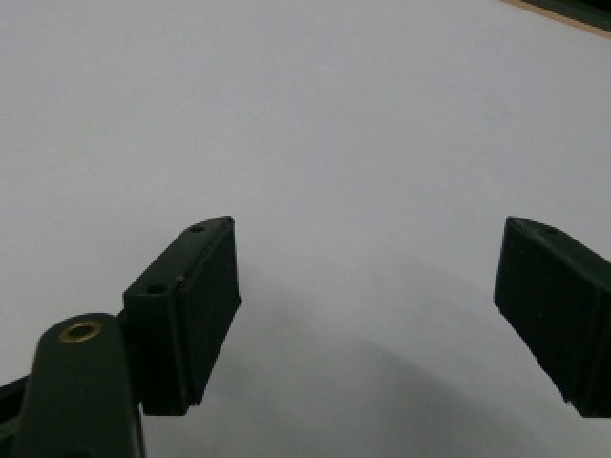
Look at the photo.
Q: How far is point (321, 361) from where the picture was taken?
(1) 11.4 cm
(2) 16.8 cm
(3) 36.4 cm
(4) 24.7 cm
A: 1
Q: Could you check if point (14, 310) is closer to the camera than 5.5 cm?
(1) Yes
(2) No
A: 2
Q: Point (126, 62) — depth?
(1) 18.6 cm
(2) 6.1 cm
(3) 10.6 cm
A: 1
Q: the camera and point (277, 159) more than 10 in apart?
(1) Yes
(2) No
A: 2
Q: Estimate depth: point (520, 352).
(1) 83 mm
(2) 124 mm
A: 2
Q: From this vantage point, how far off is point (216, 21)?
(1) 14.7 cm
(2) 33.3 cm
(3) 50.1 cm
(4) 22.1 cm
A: 4
